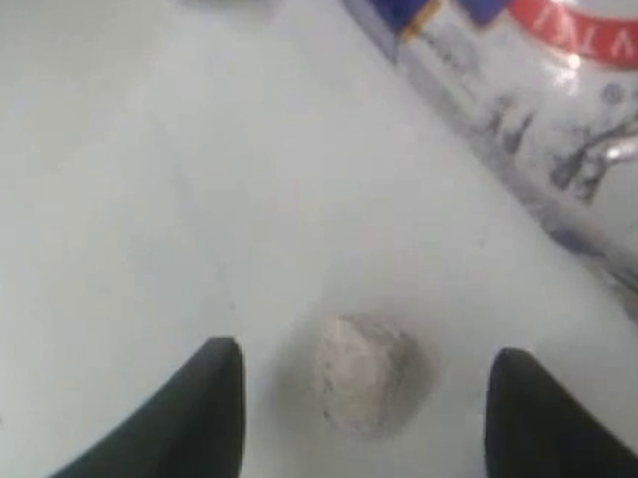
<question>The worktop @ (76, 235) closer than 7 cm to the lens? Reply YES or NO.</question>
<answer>NO</answer>
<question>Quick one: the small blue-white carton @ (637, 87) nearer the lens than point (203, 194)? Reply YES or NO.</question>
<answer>YES</answer>
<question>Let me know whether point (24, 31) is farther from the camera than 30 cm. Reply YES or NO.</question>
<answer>NO</answer>
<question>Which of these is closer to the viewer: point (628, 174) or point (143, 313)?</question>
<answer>point (628, 174)</answer>
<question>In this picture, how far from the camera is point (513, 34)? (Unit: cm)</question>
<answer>8.9 cm</answer>
